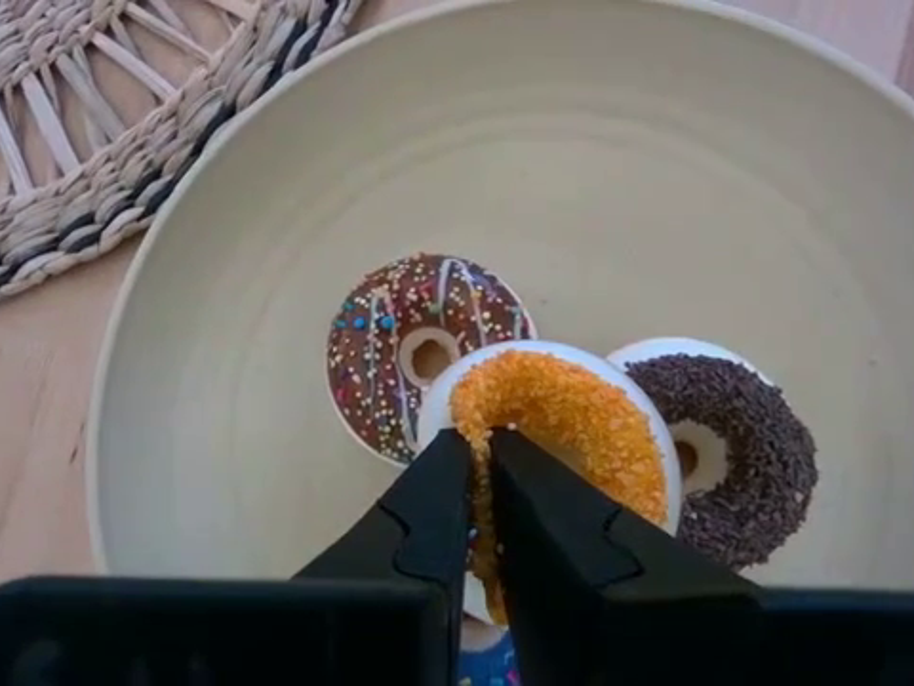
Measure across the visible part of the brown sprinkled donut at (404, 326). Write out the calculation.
Real size ≈ 4.1 cm
Edges: (341, 413), (486, 270)
Apparent size = sqrt((486 - 341)^2 + (413 - 270)^2) = 204 px
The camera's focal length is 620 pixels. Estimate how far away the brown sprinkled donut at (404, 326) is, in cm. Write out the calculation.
Distance = focal length * real size / apparent size = 620 * 4.1 / 204 = 12.5 cm
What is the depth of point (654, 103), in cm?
16.8
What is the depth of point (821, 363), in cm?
15.3
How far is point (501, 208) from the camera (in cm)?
18.0
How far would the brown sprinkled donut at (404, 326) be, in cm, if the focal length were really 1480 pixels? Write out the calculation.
Distance = focal length * real size / apparent size = 1480 * 4.1 / 204 = 29.7 cm
